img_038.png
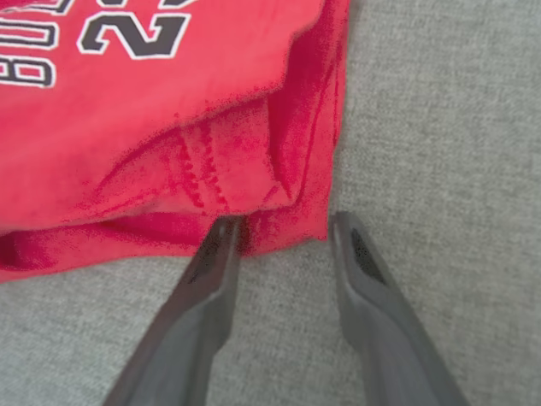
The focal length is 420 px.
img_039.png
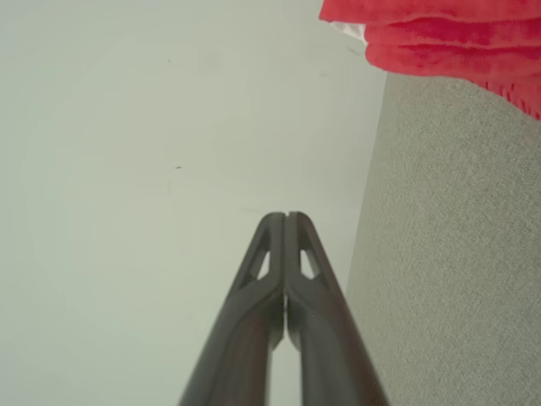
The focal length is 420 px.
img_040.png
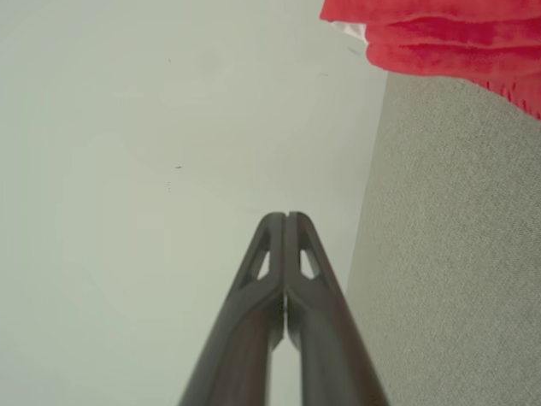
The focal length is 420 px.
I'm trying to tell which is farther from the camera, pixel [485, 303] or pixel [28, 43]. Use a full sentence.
From the camera's viewpoint, the farther of pixel [485, 303] and pixel [28, 43] is pixel [28, 43].
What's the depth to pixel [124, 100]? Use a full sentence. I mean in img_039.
In camera coordinates, pixel [124, 100] has a depth of 53.9 cm.
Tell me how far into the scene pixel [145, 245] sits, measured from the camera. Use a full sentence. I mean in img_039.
The z-distance from the camera to pixel [145, 245] is 65.4 cm.
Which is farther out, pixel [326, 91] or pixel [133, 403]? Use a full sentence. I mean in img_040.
Seen from the camera, of pixel [326, 91] and pixel [133, 403] the further one is pixel [133, 403].
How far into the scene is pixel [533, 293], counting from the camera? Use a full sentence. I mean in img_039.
The photo places pixel [533, 293] at a depth of 17.1 cm.
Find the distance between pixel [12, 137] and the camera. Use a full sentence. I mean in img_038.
Looking through the camera, pixel [12, 137] is about 10.5 cm away.
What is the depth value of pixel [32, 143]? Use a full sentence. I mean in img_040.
In camera coordinates, pixel [32, 143] has a depth of 56.6 cm.
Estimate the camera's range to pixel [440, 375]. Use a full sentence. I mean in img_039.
The camera is separated from pixel [440, 375] by 25.5 cm.
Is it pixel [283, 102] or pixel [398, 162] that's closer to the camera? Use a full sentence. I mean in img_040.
Comparing pixel [283, 102] with pixel [398, 162], the nearer to the camera is pixel [398, 162].
